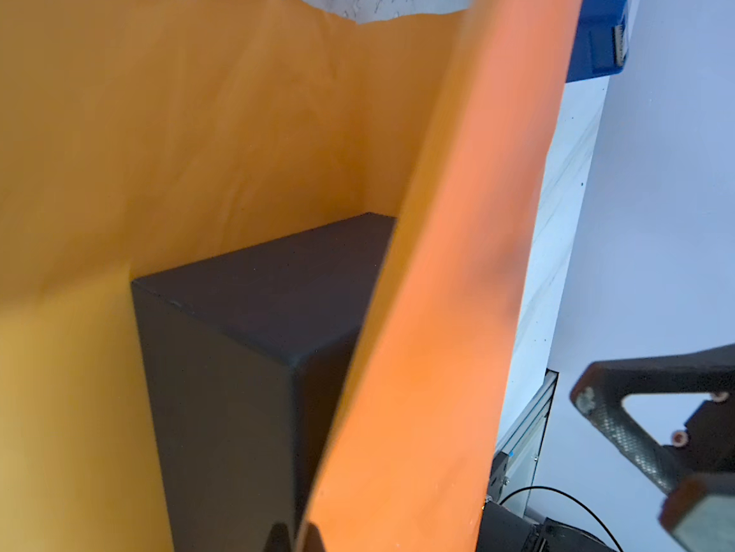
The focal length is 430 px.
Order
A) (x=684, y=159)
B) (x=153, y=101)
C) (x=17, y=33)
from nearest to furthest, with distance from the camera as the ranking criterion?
1. (x=17, y=33)
2. (x=153, y=101)
3. (x=684, y=159)

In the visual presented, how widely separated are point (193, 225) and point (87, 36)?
5.5cm

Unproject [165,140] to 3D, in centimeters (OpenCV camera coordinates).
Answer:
(-6.2, -3.8, 12.5)

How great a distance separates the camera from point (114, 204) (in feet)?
0.381

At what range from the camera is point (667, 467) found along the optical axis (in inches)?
6.49

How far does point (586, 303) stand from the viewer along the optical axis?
26.39 inches

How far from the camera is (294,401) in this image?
0.310 ft

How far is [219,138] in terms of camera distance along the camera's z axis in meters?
0.140

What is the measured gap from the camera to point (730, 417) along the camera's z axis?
170mm

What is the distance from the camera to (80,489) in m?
0.123

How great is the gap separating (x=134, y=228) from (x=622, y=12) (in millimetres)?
261

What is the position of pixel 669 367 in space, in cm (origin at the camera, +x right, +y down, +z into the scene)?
(9.3, 2.8, 15.2)

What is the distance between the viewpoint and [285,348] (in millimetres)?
97

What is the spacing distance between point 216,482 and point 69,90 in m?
0.110

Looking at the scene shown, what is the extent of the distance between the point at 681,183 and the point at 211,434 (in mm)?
632

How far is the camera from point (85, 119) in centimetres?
10.7

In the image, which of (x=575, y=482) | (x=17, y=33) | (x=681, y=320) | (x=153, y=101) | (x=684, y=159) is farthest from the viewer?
(x=575, y=482)

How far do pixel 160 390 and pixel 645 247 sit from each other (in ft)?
2.094

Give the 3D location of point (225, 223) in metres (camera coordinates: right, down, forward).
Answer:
(-0.051, -0.017, 0.148)

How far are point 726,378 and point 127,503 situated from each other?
203mm

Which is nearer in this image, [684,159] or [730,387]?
[730,387]

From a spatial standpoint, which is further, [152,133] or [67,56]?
[152,133]

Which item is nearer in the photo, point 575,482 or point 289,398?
point 289,398
